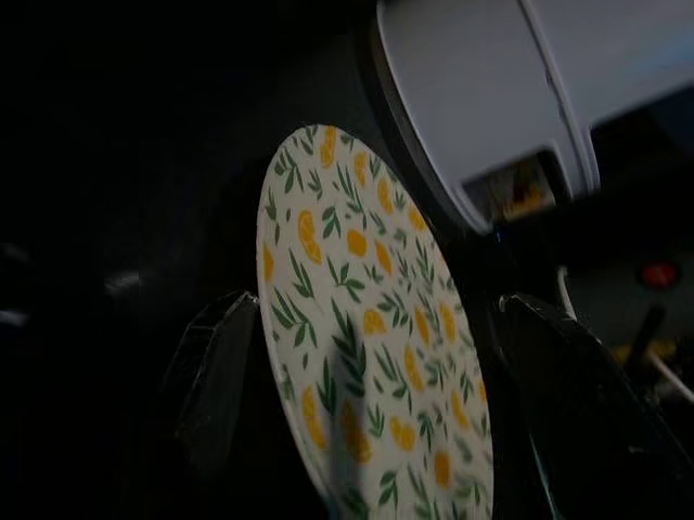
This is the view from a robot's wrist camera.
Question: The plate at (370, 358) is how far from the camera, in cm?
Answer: 18.8

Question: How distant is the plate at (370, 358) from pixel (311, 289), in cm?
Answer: 5.2

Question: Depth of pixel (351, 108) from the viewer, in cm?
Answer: 29.0

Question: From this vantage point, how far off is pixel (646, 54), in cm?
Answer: 28.3

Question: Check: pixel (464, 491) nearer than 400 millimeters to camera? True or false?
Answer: True

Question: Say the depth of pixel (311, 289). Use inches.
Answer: 6.1

